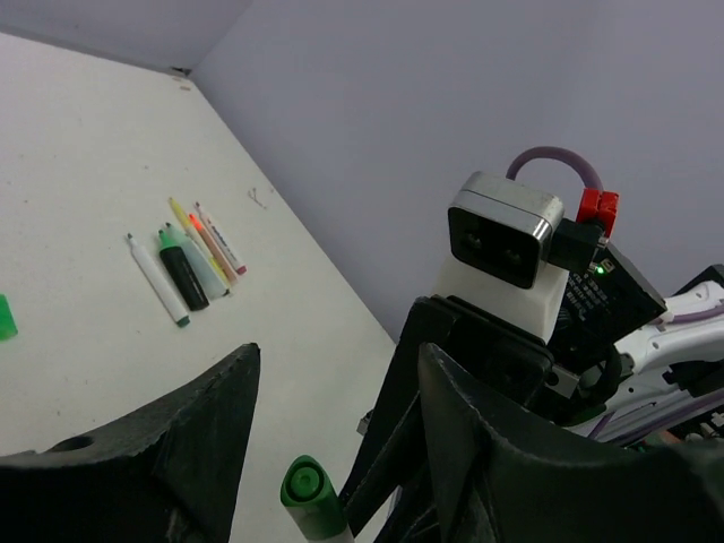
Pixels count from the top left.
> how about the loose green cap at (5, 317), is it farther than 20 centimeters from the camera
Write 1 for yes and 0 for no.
1
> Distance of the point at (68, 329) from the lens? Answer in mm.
344 millimeters
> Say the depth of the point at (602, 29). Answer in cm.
68 centimeters
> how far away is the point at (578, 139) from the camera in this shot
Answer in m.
0.72 meters
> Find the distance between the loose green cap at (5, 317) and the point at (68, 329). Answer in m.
0.05 meters
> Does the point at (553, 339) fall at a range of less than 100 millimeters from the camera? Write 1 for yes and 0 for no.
0
